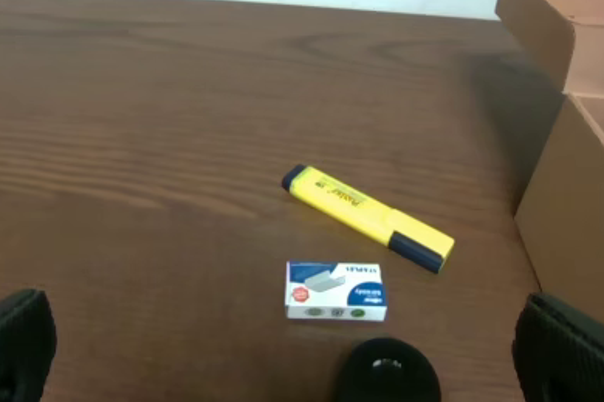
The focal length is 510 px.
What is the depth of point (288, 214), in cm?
33.4
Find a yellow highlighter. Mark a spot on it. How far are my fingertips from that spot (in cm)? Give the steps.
Where the fingertips would meet: pixel (276, 319), depth ~ 9.5 cm
Yellow highlighter: pixel (389, 226), depth ~ 30.8 cm
Forward = object depth - fingertip depth = 30.8 - 9.5 = 21.3 cm
Right of the fingertips ~ 6.7 cm
Down from the fingertips ~ 1.8 cm
Straight-line distance = sqrt(forward**2 + right**2 + down**2) = sqrt(21.3**2 + 6.7**2 + 1.8**2) = 22.4 cm
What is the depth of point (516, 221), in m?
0.331
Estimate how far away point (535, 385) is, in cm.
8.9
